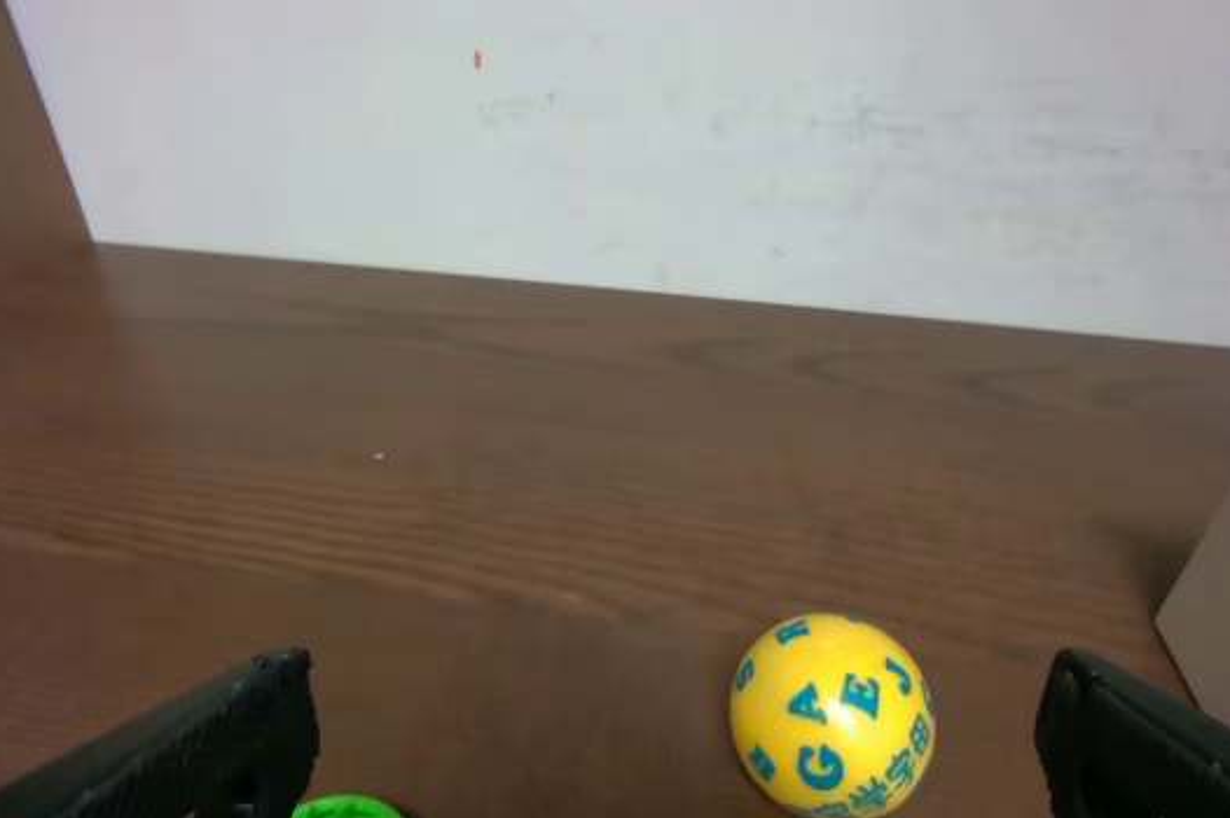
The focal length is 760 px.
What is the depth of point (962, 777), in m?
0.270
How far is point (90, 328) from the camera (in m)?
0.507
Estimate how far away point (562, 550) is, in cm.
35.5
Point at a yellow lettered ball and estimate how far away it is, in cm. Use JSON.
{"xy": [831, 699], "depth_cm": 22.3}
